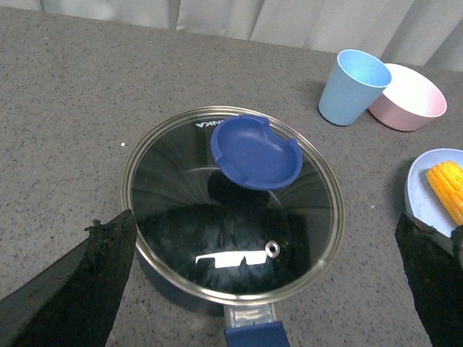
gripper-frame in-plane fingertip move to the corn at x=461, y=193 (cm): right by 24.6 / down by 13.6
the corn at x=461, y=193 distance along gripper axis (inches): 8.2
